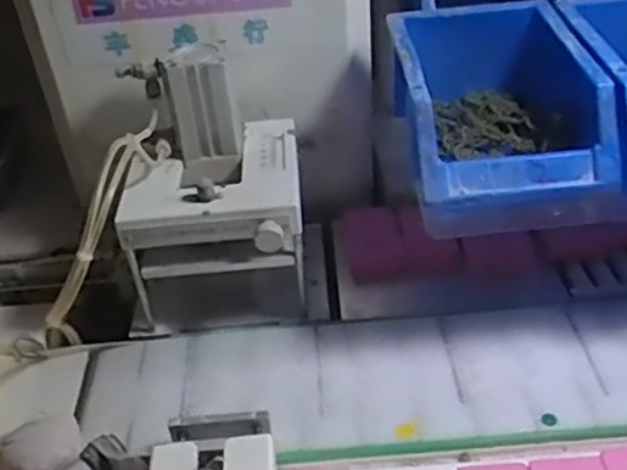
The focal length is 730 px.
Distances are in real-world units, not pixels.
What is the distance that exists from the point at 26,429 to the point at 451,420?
0.277m

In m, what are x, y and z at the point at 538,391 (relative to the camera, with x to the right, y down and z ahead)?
(0.152, 0.105, 0.486)

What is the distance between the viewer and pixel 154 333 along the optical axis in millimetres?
565

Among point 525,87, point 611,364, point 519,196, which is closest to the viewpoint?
point 519,196

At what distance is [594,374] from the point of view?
0.497 metres

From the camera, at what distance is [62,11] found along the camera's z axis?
56.6 cm

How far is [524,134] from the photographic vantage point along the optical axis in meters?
0.536

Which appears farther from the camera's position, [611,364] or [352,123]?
[352,123]

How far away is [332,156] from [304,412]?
25.6cm

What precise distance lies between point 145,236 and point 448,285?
0.242 metres

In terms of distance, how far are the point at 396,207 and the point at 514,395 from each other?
244 mm

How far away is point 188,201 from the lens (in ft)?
1.691

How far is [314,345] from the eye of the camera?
53.3 centimetres

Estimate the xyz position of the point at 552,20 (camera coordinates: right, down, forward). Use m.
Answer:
(0.174, -0.156, 0.533)

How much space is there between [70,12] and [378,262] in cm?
31.5

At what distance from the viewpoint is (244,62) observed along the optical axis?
60.3 centimetres

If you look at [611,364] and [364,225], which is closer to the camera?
[611,364]

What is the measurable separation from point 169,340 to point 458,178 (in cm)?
25.3

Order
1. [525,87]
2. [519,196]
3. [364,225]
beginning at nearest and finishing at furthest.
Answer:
[519,196] < [525,87] < [364,225]

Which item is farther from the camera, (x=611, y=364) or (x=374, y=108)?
(x=374, y=108)

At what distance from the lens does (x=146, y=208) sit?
0.516 m

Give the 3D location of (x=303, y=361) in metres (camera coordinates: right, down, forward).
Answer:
(-0.007, 0.091, 0.523)

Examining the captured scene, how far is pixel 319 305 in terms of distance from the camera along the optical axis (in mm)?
570
